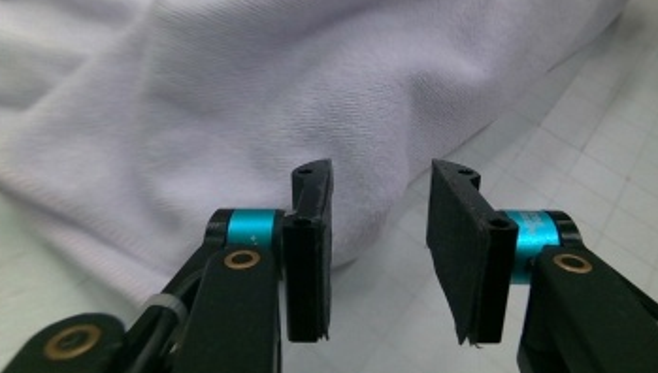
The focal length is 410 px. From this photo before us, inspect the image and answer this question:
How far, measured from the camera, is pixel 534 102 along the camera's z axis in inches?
8.55

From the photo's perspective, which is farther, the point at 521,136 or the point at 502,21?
the point at 521,136

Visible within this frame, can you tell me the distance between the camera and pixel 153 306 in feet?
0.215

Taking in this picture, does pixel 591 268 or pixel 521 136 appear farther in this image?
pixel 521 136

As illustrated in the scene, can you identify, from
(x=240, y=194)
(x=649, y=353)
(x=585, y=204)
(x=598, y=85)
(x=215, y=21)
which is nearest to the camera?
(x=649, y=353)

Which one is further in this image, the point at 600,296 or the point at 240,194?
the point at 240,194

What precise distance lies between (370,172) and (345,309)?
0.051 meters

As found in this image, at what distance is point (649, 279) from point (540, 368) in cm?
13.6

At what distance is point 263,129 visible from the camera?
6.17 inches

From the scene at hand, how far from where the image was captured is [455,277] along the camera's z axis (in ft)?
0.286

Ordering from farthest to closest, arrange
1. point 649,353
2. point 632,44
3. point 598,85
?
1. point 632,44
2. point 598,85
3. point 649,353

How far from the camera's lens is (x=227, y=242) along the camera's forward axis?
82mm

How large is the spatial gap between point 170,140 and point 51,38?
0.402 ft

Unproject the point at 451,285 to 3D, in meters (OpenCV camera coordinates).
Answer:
(0.027, 0.022, 0.090)

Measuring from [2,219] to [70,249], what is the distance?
35mm

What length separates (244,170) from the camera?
0.159 meters

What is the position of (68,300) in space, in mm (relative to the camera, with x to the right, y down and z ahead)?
(-91, 40, 147)

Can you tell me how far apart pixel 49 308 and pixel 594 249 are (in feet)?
0.697

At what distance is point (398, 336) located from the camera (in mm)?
147

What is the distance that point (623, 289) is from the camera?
0.205 ft

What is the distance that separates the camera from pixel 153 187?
15.5 centimetres

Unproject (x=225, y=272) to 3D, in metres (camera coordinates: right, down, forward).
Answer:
(-0.017, 0.014, 0.068)

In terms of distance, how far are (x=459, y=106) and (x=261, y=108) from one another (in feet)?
0.271
